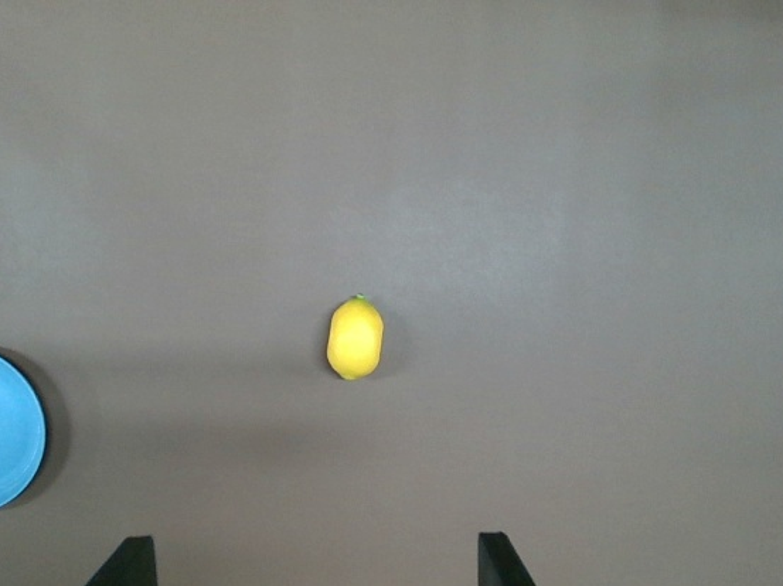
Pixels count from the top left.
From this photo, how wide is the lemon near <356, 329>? Approx. 56 mm.
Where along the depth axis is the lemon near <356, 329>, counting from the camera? Approx. 569 mm.
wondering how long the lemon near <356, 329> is Approx. 93 mm.
